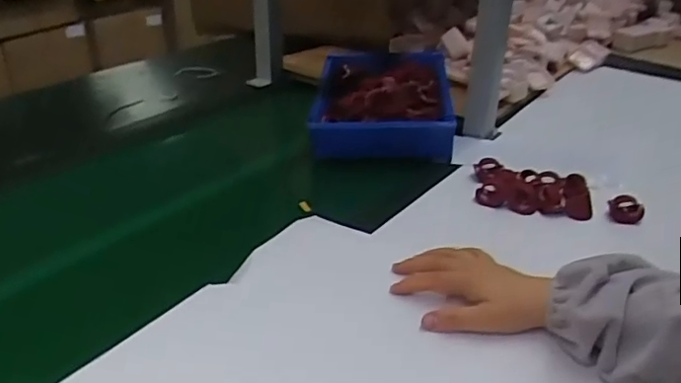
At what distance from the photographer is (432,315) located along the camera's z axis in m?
0.546

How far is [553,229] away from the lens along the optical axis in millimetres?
743

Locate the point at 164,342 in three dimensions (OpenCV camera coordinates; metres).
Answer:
(-0.160, 0.136, 0.543)

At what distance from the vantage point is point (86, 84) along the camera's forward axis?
1013 mm

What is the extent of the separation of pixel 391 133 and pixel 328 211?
0.140 meters

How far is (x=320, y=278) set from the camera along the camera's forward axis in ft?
2.078

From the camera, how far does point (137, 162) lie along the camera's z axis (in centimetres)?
107.4

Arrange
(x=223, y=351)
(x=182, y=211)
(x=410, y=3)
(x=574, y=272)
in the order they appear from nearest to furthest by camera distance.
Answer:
(x=574, y=272) → (x=223, y=351) → (x=182, y=211) → (x=410, y=3)

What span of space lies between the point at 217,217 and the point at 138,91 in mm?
608

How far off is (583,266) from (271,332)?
30.0 centimetres

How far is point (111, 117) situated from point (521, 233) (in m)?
0.695

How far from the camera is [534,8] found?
1278 millimetres

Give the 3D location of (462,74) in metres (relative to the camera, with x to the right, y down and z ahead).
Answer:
(0.216, -0.207, 1.061)

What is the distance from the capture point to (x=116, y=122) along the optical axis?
1019 millimetres

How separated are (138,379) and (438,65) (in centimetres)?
73.8

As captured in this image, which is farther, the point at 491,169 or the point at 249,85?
the point at 249,85

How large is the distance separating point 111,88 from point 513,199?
87.9 cm

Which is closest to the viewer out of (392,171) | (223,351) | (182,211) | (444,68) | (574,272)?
(574,272)

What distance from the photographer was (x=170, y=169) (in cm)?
110.4

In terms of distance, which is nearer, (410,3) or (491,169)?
(491,169)

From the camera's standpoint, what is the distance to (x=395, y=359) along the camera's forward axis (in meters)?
0.610

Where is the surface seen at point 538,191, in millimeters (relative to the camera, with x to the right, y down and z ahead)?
(244, -1, 737)

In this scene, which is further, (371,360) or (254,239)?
(254,239)
